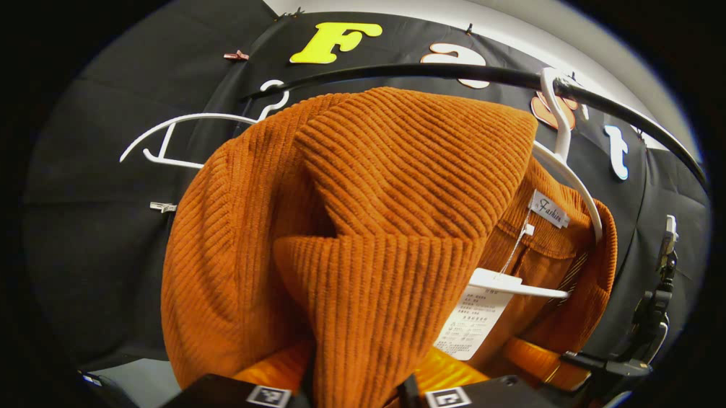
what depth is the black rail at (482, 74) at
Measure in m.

Approximately 0.129 m.

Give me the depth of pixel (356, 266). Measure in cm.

It's roughly 6.3 cm from the lens.

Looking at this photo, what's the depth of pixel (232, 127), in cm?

Around 72.7 cm.

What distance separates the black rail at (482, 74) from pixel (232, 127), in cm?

About 85.8 cm, straight-line.

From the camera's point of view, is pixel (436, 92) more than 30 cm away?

Yes

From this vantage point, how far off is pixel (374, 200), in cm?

6.8 cm from the camera.

